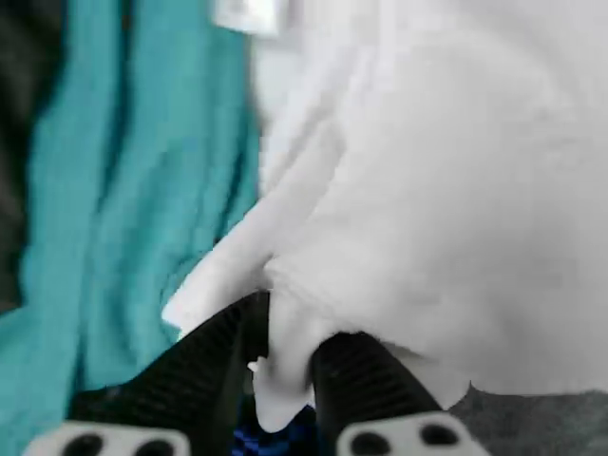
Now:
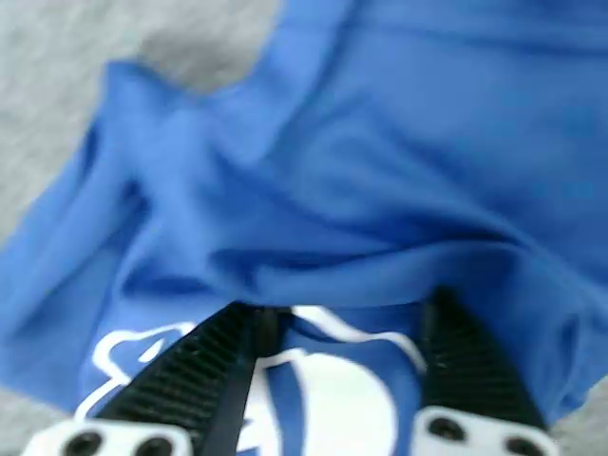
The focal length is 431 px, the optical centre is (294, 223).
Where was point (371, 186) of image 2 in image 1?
out of view
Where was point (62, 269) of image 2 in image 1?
out of view
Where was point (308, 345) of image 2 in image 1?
out of view
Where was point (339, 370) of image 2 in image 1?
out of view
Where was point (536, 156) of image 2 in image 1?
out of view
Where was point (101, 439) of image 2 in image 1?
on the gripper
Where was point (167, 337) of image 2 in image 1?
out of view
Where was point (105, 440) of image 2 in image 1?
on the gripper
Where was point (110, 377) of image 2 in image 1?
out of view
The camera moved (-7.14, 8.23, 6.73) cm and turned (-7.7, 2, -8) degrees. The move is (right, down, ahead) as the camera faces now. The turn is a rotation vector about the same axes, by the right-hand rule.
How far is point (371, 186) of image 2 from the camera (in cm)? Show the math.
Match in image 1: out of view, so can't triangulate
Estimated depth ≈ 10.9 cm
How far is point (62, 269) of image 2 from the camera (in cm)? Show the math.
Match in image 1: out of view, so can't triangulate
Estimated depth ≈ 11.7 cm
